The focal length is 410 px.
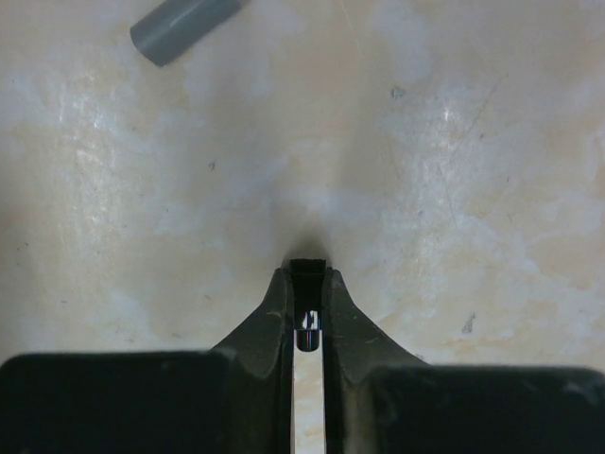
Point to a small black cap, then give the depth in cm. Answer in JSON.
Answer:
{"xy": [308, 332], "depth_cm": 14.6}

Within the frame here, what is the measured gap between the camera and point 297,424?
18.4cm

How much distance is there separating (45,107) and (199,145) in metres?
0.047

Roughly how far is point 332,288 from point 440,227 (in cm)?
4.9

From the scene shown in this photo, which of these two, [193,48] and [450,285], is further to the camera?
[450,285]

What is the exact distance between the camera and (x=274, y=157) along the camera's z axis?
0.135 meters

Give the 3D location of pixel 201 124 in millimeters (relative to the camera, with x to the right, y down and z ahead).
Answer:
(-32, -32, 130)

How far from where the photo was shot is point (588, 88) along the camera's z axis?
12.8 cm

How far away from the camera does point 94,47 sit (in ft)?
0.393

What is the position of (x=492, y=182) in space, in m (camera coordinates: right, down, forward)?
(0.066, -0.016, 0.140)

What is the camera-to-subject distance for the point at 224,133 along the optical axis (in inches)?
5.16

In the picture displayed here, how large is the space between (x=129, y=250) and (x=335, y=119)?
8.5 cm

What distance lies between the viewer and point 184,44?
0.388 feet

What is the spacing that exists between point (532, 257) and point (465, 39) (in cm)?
8.5

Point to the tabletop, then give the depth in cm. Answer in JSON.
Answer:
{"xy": [490, 189], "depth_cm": 14.2}

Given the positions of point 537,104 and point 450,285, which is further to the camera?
point 450,285

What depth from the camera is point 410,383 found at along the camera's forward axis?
42 millimetres

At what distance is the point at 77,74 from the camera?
0.402ft
